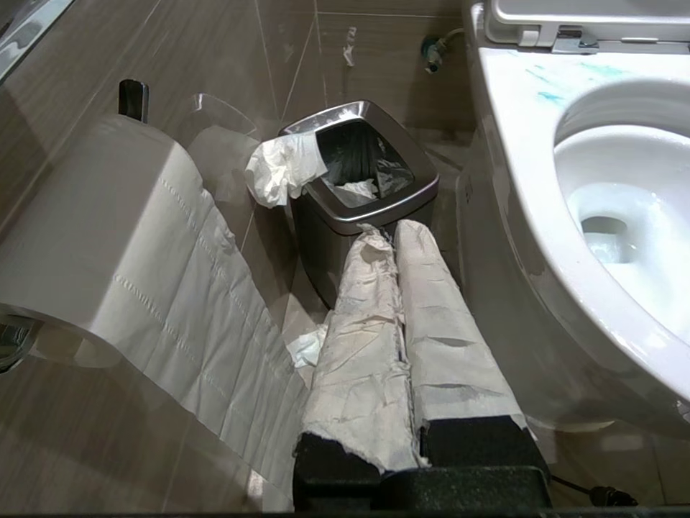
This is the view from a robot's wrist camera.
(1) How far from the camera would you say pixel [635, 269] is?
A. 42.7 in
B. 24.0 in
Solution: B
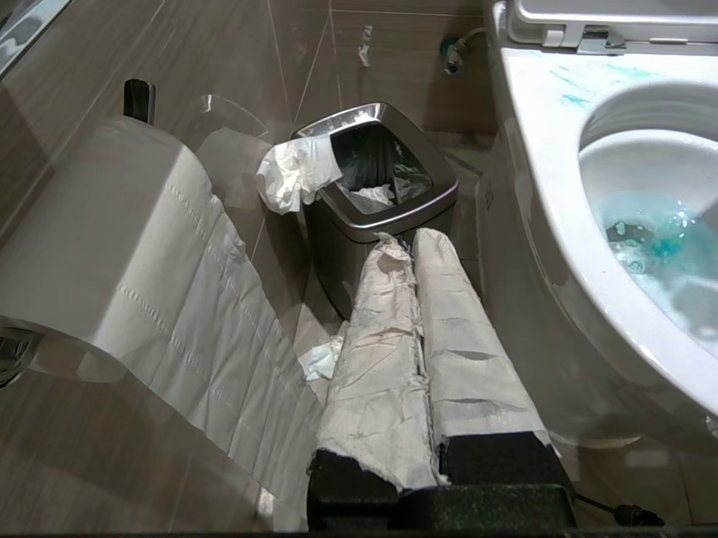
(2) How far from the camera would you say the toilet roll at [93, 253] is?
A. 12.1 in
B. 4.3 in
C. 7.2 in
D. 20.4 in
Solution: C
